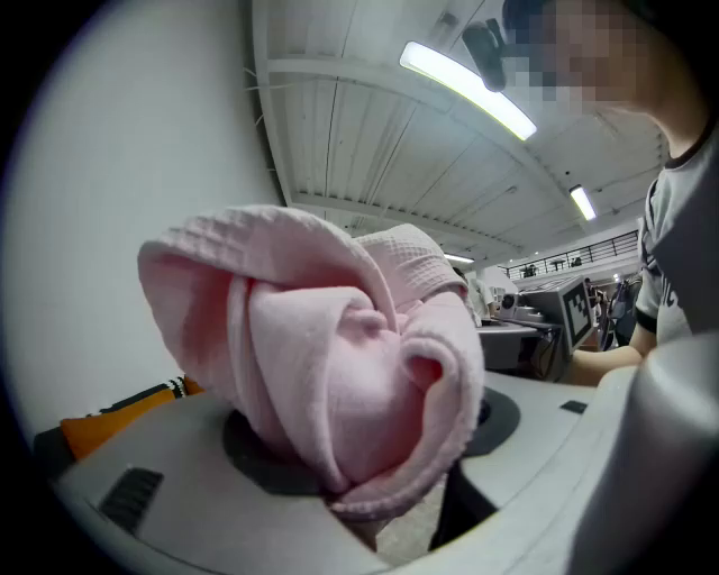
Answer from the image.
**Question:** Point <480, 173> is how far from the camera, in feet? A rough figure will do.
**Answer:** Close to 6 ft.

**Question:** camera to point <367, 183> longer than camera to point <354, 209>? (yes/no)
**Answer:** No.

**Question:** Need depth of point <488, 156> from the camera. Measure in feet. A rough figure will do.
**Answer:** 5 ft.

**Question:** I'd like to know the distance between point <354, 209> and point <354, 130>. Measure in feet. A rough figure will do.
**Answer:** That's roughly 4 ft.

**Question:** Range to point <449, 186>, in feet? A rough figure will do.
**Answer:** About 7 ft from the camera.

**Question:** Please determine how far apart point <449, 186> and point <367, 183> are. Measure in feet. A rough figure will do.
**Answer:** 4 ft or so.

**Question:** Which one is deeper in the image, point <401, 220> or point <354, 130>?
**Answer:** Point <401, 220> is the farther one.

